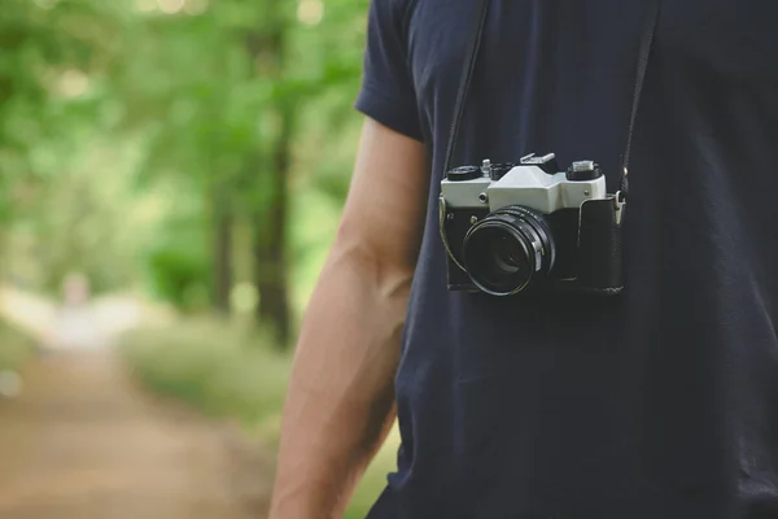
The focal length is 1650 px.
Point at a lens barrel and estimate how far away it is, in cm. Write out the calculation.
Position in the image: (508, 251)
Edges: (471, 278), (547, 222)
Apparent size = sqrt((547 - 471)^2 + (278 - 222)^2) = 94 px
Actual size ≈ 7.2 cm
Distance from the camera = focal length * actual size / apparent size = 1650 * 7.2 / 94 = 126.4 cm
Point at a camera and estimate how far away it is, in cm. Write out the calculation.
Position in the image: (530, 227)
Edges: (440, 219), (620, 236)
Apparent size = sqrt((620 - 440)^2 + (236 - 219)^2) = 181 px
Actual size ≈ 13.7 cm
Distance from the camera = focal length * actual size / apparent size = 1650 * 13.7 / 181 = 124.9 cm
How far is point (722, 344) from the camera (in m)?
1.227
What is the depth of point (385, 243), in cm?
132.7
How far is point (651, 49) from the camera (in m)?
1.234
